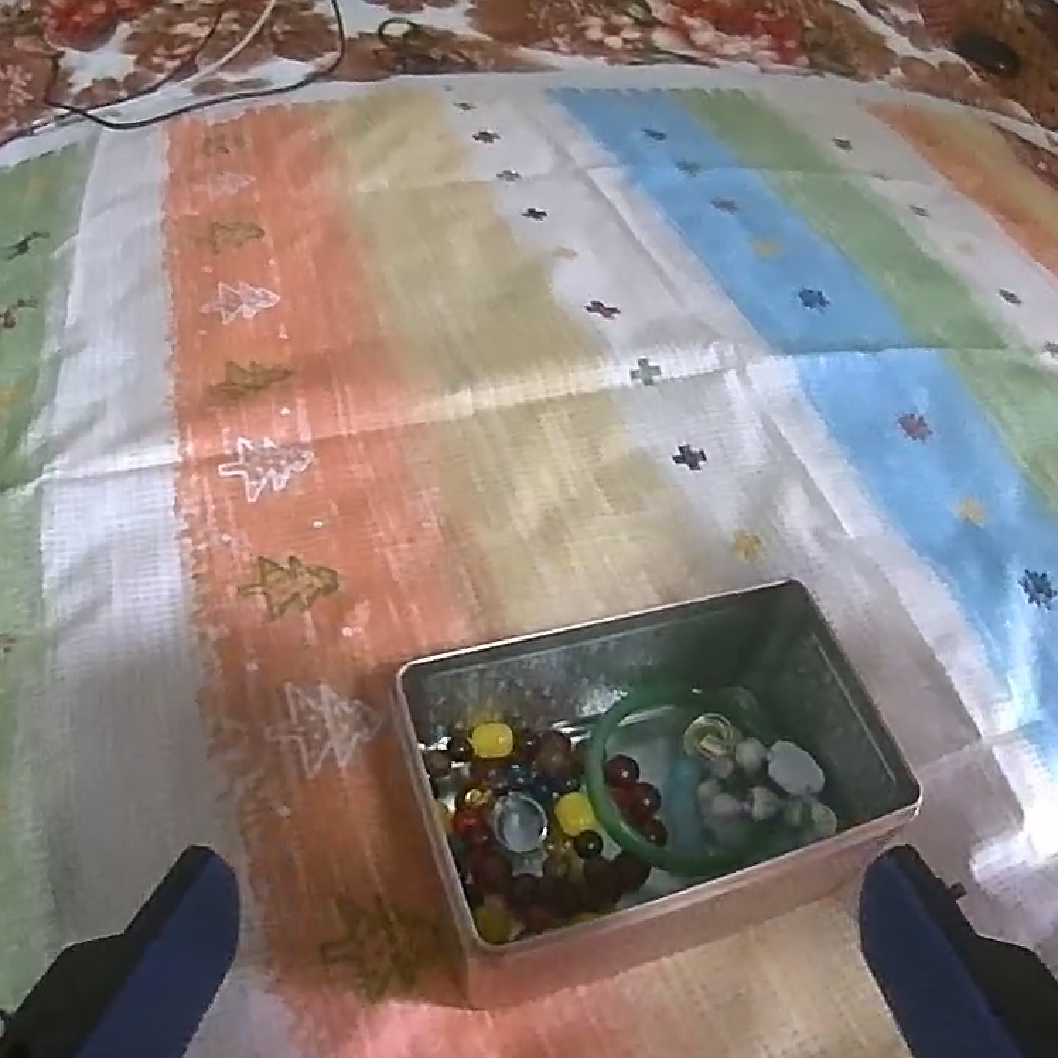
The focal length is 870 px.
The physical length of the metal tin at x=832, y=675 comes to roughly 15 centimeters.
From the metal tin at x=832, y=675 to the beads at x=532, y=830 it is 11 centimeters.
